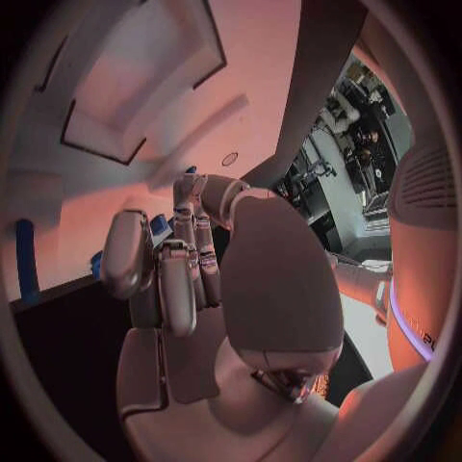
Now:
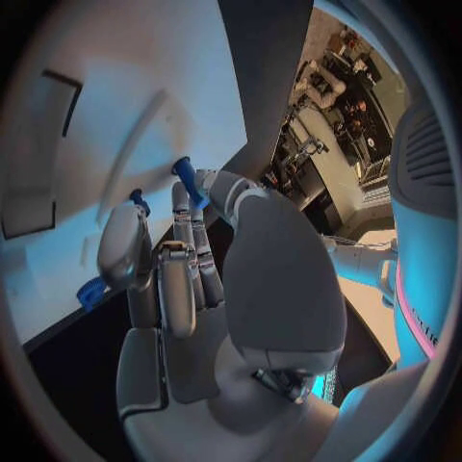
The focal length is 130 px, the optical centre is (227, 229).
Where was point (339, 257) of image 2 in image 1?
[339, 273]
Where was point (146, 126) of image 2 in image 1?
[224, 116]
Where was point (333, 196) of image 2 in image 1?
[336, 220]
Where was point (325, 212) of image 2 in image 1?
[327, 235]
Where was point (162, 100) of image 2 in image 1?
[240, 101]
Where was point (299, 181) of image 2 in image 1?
[306, 199]
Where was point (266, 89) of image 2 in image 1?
[300, 114]
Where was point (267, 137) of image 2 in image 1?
[288, 152]
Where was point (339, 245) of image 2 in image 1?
[339, 263]
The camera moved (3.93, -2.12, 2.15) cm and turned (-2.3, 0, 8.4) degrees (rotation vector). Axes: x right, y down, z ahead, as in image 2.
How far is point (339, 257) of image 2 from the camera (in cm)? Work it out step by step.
Same point in image 1: (339, 273)
Lens distortion: too large to triangulate
Estimated depth ≈ 32.3 cm
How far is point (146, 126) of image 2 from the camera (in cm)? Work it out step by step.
Same point in image 1: (224, 116)
Lens distortion: too large to triangulate
Estimated depth ≈ 6.5 cm
